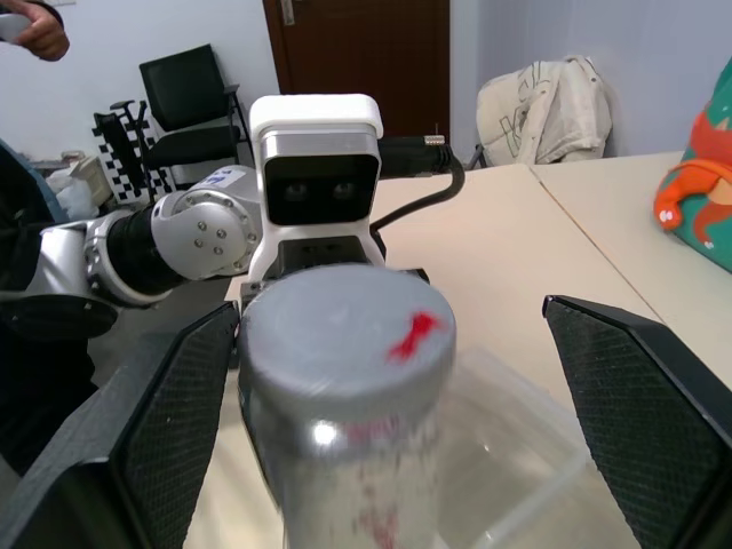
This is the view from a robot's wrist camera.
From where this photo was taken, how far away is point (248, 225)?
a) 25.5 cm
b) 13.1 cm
a)
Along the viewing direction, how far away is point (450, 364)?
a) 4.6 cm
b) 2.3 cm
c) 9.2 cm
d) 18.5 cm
c)
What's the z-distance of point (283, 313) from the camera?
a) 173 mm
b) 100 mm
b)
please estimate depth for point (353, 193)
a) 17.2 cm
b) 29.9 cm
a)
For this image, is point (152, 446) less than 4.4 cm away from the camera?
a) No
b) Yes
a)
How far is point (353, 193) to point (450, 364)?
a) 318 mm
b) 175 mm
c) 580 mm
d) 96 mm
d)
